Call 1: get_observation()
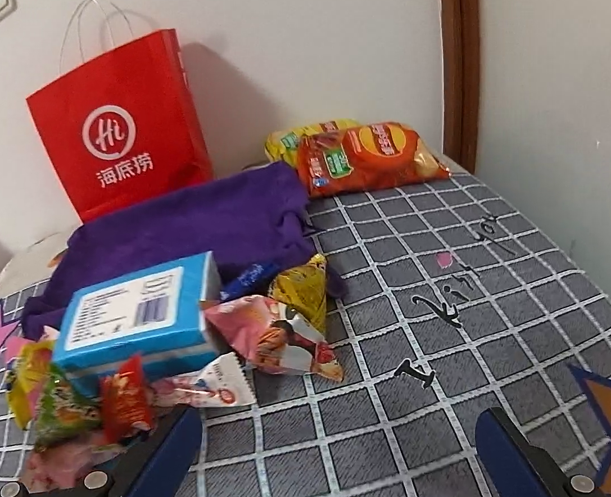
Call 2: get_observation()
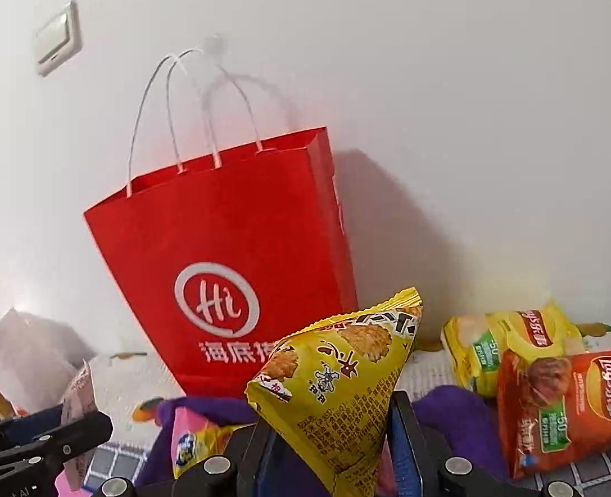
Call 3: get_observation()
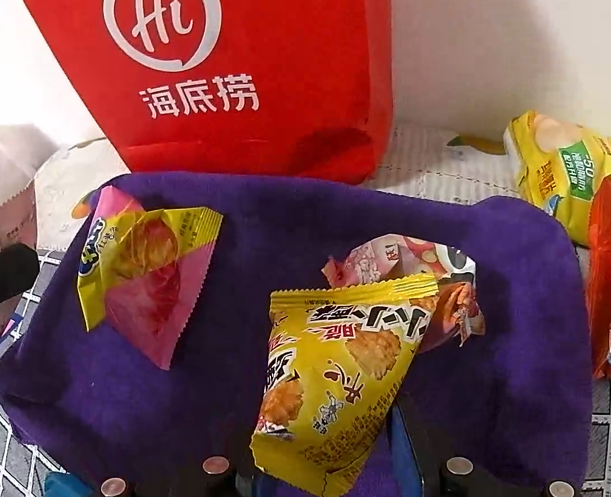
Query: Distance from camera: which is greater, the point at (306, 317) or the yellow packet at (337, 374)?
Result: The point at (306, 317)
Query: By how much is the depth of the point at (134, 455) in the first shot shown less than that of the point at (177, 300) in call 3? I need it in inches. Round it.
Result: 5 in
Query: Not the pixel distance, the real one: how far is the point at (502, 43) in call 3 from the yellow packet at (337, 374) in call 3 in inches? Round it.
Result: 11 in
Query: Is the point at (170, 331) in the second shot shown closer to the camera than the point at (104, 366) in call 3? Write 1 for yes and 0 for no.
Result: 0
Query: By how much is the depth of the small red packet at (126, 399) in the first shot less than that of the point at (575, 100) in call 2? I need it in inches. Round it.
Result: 3 in
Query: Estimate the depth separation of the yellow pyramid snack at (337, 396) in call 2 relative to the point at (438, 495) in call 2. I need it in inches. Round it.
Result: 1 in
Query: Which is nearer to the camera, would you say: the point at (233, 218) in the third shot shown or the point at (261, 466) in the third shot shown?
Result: The point at (261, 466) in the third shot shown
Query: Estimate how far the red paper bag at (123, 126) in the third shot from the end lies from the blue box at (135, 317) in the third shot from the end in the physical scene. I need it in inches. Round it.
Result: 12 in
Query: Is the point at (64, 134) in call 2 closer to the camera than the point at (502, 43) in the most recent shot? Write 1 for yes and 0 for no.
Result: 0
